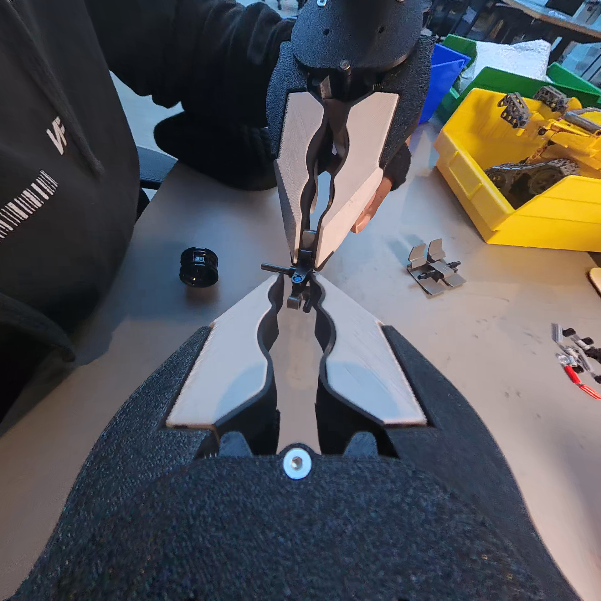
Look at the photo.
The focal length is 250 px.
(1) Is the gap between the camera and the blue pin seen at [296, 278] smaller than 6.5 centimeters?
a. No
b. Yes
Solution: a. No
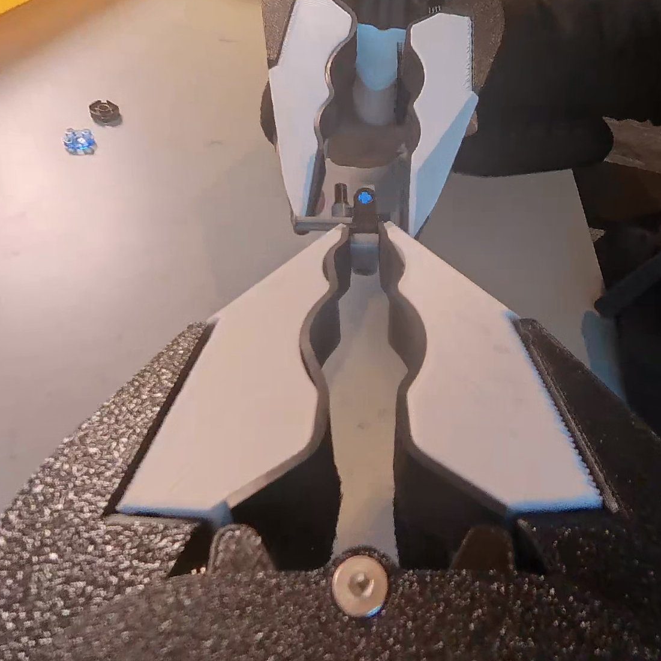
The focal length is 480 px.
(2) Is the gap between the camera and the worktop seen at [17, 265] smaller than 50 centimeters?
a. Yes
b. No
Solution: a. Yes
